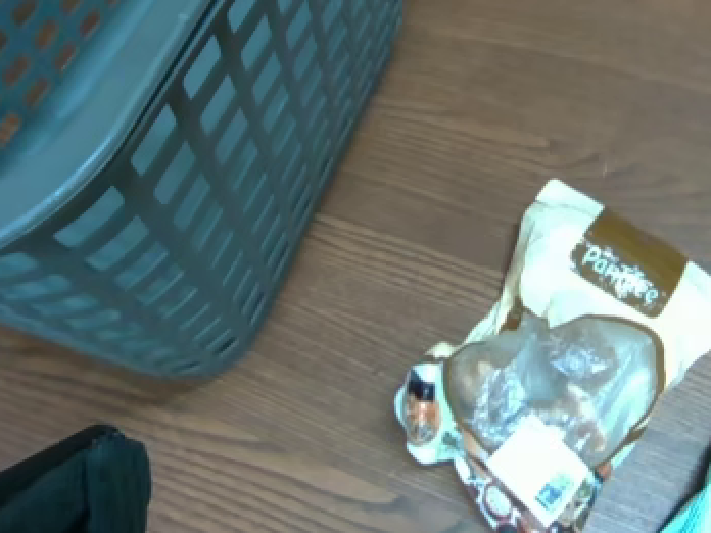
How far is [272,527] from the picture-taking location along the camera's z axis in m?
0.415

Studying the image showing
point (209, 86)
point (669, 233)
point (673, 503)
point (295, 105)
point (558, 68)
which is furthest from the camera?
point (558, 68)

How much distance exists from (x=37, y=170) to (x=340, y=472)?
27.3cm

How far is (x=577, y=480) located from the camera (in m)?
0.372

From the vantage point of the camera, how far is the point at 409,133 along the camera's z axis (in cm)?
52.3

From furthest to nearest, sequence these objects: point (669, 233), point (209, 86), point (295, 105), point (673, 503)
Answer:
point (669, 233) > point (673, 503) > point (295, 105) > point (209, 86)

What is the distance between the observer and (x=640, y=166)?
48.1cm

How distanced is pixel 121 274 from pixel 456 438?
0.207m

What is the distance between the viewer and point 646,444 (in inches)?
15.66

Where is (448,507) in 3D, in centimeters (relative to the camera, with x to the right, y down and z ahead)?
(5.7, 14.5, 40.2)

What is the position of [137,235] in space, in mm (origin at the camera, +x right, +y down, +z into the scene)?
(-81, -12, 267)

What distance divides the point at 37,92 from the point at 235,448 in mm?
312

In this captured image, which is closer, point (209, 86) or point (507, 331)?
point (209, 86)

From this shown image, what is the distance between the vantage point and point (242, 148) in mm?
314

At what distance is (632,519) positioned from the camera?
38.2 cm

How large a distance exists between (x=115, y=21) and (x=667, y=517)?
0.564 meters

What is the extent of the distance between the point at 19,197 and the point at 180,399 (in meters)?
0.269

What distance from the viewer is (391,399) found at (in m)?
0.436

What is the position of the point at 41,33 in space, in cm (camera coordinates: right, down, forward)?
(-23.2, -17.5, 52.4)

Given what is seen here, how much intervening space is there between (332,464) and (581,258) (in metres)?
0.207

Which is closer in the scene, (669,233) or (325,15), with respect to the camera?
(325,15)

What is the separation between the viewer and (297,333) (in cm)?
46.5

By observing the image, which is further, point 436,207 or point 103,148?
point 436,207
